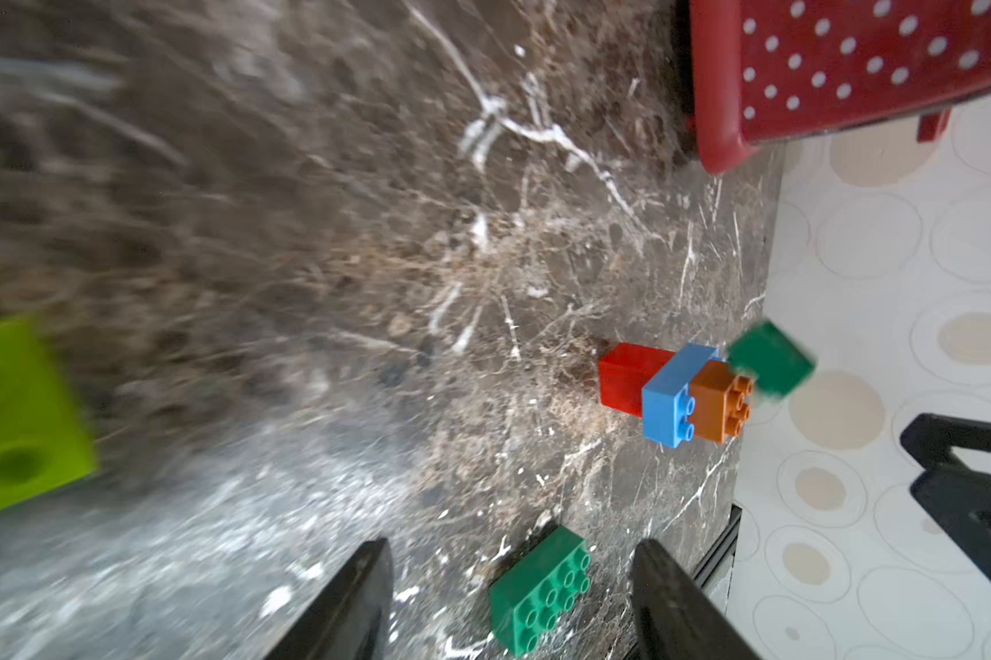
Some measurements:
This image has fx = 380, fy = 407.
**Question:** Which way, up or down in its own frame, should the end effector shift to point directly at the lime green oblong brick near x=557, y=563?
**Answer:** Down.

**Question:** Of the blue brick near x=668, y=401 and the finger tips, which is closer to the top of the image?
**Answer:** The blue brick near x=668, y=401.

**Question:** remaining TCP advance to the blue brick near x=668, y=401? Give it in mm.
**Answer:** Roughly 109 millimetres.

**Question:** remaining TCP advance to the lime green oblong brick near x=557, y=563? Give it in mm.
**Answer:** Roughly 81 millimetres.

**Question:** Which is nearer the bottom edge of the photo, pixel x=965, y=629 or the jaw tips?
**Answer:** Pixel x=965, y=629.

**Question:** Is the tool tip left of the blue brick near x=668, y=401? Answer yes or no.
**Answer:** Yes.

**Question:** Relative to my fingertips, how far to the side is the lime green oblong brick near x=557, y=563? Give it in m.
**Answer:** 0.028 metres to the right.

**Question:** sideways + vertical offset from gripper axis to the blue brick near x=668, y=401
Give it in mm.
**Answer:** 86 millimetres to the right / 32 millimetres down.

